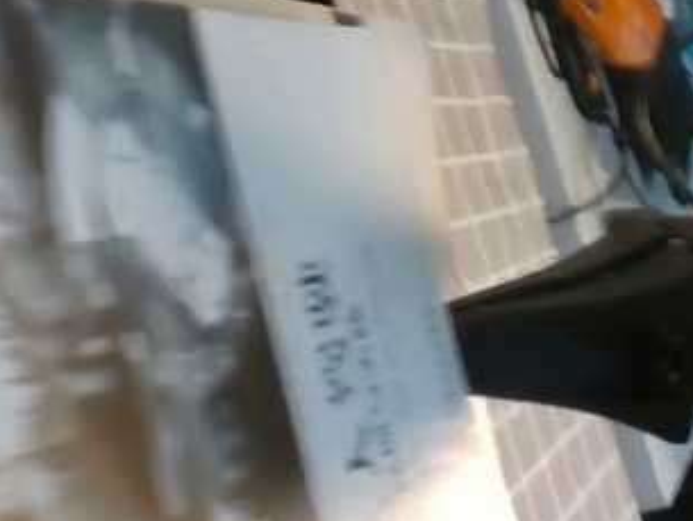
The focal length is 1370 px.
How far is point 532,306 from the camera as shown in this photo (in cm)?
37.5

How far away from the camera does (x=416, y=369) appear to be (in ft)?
1.185

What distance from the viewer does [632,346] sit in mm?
370

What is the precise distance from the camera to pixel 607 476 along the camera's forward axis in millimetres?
1096

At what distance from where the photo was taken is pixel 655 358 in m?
0.370
